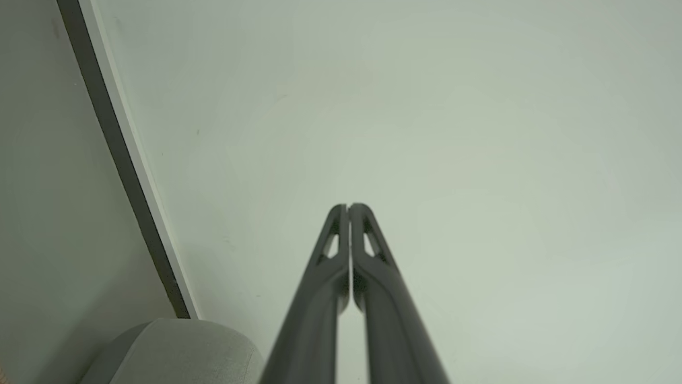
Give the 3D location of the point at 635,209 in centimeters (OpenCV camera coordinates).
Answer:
(65.5, 3.8, 70.5)

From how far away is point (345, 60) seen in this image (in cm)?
57.9

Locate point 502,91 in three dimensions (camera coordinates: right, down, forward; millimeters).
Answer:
(298, -185, 596)

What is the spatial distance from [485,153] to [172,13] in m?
0.634

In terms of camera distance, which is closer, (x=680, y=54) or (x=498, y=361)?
(x=680, y=54)

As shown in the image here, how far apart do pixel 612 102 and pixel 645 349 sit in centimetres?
89.4

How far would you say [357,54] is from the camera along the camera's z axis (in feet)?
1.885

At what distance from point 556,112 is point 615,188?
9.49 inches

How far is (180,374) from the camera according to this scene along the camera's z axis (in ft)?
1.884

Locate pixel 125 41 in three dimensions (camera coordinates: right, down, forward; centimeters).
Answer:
(-38.7, -27.1, 57.3)

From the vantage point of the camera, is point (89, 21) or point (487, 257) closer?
point (89, 21)

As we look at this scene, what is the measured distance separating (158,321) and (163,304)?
0.857 feet

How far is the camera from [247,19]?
0.550 meters

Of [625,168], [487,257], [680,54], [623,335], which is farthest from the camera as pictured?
[623,335]

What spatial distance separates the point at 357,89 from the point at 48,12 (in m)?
0.546

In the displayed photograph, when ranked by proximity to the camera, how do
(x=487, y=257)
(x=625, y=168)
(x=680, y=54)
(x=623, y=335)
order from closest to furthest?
(x=680, y=54), (x=625, y=168), (x=487, y=257), (x=623, y=335)

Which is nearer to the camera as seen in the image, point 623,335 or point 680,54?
point 680,54

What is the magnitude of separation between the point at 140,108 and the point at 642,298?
1.320 meters

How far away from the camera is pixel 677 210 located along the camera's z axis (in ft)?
2.295

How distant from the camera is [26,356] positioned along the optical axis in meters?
0.505

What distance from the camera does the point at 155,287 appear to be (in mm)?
871

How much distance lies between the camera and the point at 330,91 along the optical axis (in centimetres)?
60.9

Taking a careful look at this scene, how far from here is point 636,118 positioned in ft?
1.968
